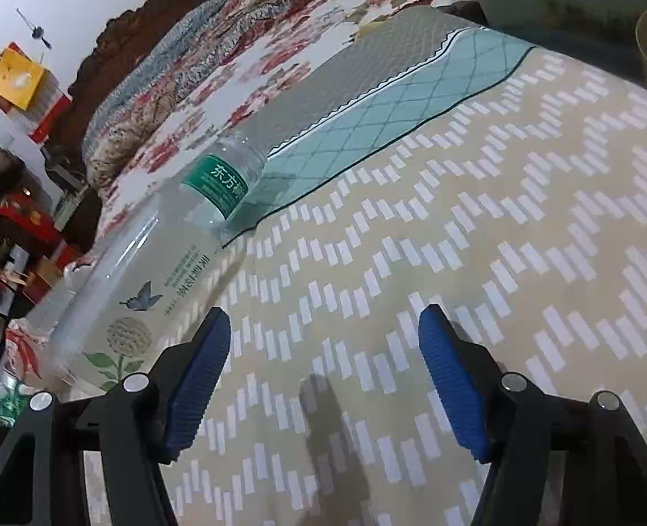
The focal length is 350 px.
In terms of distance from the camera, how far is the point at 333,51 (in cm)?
54.9

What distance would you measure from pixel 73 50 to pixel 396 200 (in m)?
2.44

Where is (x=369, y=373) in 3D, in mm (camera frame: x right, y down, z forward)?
(18, 43, 130)

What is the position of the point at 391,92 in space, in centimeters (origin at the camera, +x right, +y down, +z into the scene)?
(5.3, -13.2, 24.7)

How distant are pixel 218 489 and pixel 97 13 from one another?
251.2cm

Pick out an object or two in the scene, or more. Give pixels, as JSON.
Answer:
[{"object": "clear bottle", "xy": [165, 263]}]

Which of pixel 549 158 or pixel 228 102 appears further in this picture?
pixel 228 102

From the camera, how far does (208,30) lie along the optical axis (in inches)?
56.77

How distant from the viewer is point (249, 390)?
0.507 ft

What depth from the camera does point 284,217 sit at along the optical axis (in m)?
0.22

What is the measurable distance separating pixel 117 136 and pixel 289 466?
1.43 metres

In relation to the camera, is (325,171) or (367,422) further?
(325,171)

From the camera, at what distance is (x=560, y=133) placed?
136 millimetres

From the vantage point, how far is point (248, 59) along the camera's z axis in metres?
0.98

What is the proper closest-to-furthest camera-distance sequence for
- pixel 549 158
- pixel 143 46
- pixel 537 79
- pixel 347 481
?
1. pixel 347 481
2. pixel 549 158
3. pixel 537 79
4. pixel 143 46

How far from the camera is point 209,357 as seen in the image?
3.89 inches

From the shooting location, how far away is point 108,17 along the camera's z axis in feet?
4.88

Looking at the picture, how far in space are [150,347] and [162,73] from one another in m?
1.82
